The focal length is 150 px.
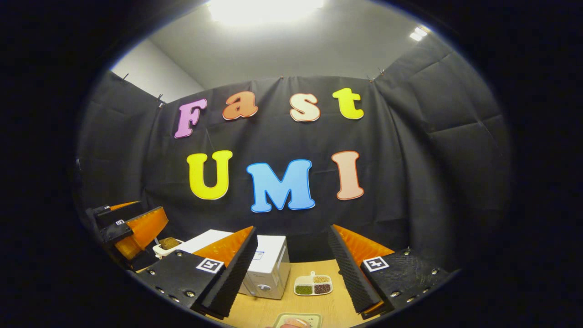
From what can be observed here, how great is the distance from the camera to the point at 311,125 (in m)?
0.776

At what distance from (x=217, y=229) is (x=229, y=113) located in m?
0.789

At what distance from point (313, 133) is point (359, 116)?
331mm

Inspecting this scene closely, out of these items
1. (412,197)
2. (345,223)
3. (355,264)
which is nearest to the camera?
(355,264)

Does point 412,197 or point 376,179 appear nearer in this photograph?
point 412,197

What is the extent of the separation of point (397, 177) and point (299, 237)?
648 millimetres

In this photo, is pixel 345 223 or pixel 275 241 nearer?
pixel 275 241

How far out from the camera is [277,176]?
2.413ft

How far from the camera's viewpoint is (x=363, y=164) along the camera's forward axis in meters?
0.734

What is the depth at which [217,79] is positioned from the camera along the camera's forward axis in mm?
1698

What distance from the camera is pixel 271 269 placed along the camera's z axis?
0.318 metres

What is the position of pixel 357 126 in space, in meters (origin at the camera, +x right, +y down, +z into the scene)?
(0.385, -0.272, 0.768)

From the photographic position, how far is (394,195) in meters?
0.636

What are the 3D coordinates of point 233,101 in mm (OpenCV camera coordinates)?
(-379, -478, 799)

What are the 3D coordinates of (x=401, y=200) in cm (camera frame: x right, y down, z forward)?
(59.4, 20.4, 60.4)

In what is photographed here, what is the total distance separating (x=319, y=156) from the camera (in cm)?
75.1

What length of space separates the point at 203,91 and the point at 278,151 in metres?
0.835

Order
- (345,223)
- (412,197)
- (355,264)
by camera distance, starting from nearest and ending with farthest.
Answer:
(355,264) → (412,197) → (345,223)

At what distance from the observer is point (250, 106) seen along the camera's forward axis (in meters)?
0.791

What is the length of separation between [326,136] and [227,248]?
2.496ft

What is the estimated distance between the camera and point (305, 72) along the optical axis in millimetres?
1678

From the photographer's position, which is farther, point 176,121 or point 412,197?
point 176,121

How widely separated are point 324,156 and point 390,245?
0.761 meters
